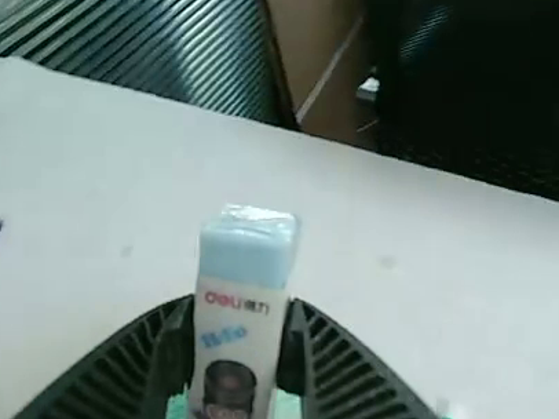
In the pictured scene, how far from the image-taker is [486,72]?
0.665m

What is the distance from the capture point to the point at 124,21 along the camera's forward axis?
40.31 inches

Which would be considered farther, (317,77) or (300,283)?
(317,77)

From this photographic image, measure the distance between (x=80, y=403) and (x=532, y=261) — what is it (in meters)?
0.482

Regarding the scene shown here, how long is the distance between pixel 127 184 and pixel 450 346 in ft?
1.106

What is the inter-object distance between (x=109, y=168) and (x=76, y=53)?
0.411m

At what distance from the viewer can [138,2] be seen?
3.415 ft

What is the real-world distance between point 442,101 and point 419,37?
0.091m

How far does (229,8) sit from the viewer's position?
125.6cm

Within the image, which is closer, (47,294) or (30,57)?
(47,294)

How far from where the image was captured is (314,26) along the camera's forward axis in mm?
1309

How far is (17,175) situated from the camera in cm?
63.0

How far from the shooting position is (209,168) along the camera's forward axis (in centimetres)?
61.5

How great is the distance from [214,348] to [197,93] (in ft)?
3.786

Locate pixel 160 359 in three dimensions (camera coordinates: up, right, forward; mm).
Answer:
(-27, -22, 113)

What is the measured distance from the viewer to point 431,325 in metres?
0.482

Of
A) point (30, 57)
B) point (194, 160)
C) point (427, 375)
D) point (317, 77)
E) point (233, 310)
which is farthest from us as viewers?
point (317, 77)

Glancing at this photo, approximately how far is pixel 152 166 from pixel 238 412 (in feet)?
1.684

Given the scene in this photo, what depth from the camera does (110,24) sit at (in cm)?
100.2

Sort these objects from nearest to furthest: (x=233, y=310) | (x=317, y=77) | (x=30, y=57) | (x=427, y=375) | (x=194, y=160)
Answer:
(x=233, y=310) < (x=427, y=375) < (x=194, y=160) < (x=30, y=57) < (x=317, y=77)

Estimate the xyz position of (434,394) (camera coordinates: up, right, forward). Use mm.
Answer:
(-131, 109, 443)

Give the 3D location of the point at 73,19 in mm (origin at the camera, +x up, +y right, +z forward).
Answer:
(287, -312, 936)
